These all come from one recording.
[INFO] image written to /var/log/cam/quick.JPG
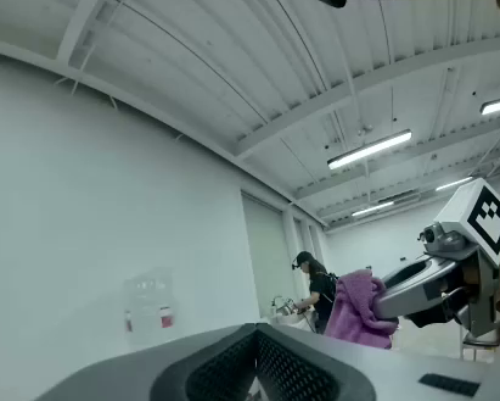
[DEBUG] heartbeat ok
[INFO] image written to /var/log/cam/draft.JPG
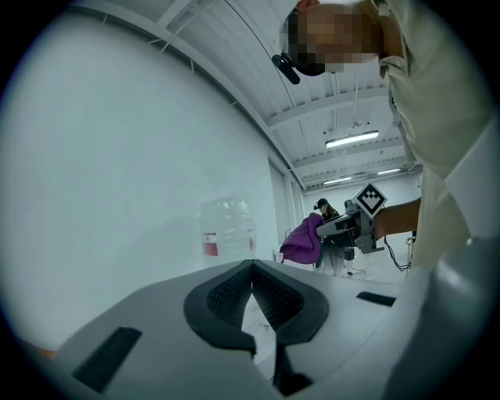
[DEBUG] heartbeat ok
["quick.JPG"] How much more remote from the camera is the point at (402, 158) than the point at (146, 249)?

The point at (402, 158) sits 1.77 meters further back.

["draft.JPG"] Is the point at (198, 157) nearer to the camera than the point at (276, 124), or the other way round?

The point at (198, 157), I think.

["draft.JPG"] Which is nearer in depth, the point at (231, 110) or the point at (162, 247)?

Should be the point at (162, 247).

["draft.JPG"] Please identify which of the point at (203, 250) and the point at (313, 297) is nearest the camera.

That's the point at (313, 297).

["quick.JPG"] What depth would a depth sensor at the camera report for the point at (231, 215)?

It's roughly 2.19 meters from the lens.

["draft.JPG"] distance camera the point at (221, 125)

Depth: 1.07 meters.

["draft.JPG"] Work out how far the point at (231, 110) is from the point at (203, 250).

~1.57 meters

